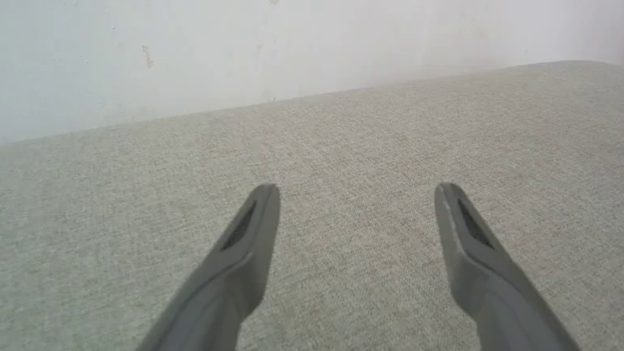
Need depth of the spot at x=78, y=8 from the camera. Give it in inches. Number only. 14.0
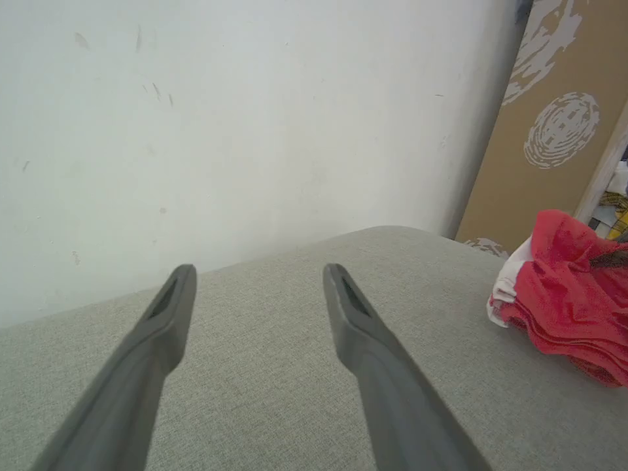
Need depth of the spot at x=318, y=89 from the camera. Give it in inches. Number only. 22.3
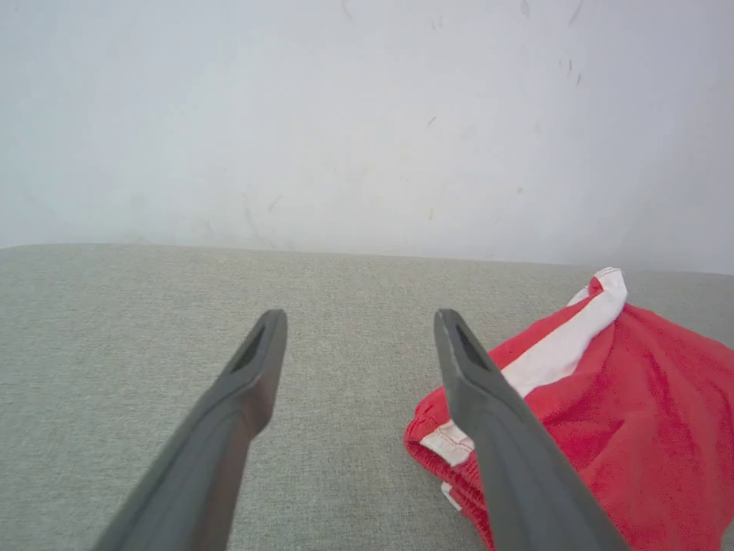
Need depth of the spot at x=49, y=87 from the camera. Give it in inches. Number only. 17.0
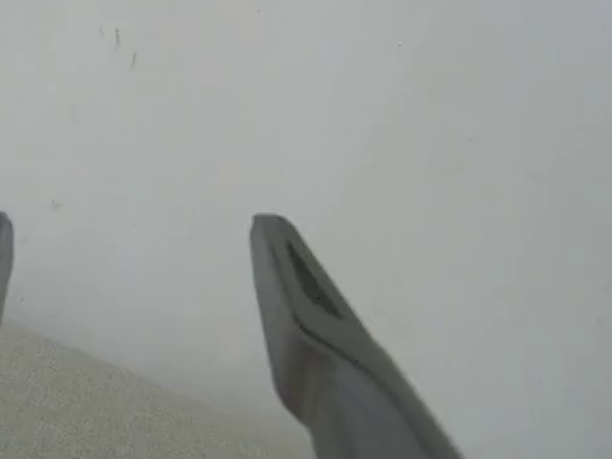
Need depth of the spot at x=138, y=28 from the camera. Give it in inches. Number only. 18.7
